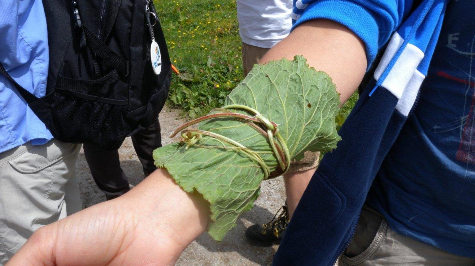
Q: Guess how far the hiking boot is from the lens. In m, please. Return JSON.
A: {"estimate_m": 2.18}
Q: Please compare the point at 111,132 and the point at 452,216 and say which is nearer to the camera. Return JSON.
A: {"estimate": "point at 452,216"}
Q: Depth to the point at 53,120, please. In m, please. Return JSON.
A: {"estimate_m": 1.59}
